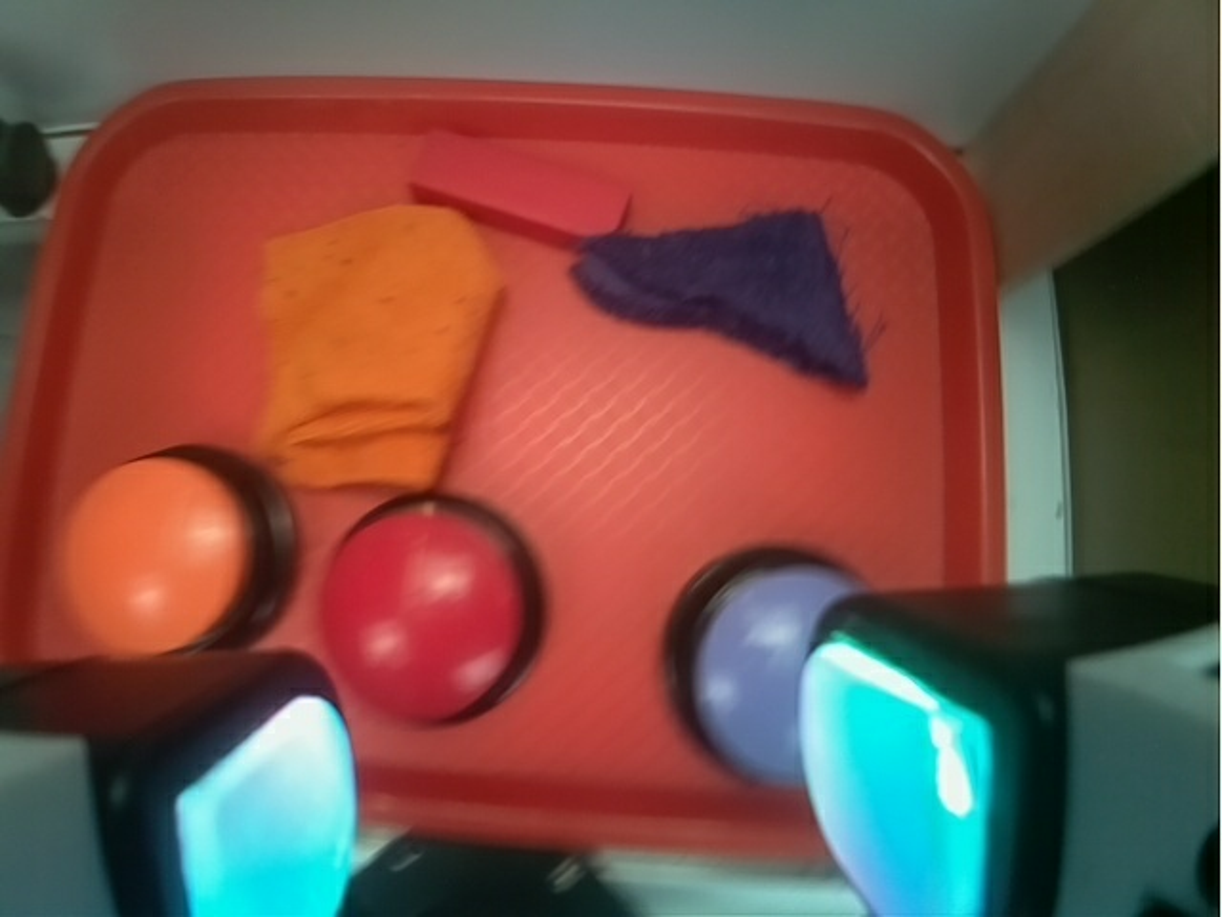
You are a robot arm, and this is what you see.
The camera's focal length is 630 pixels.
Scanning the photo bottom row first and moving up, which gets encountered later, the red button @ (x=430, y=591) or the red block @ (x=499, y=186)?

the red block

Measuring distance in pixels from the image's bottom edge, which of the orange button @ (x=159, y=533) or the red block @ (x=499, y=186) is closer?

the orange button

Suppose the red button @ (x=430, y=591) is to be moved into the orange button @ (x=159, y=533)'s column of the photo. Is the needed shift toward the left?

yes

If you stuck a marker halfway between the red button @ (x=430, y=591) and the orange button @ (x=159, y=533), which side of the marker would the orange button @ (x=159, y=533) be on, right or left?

left

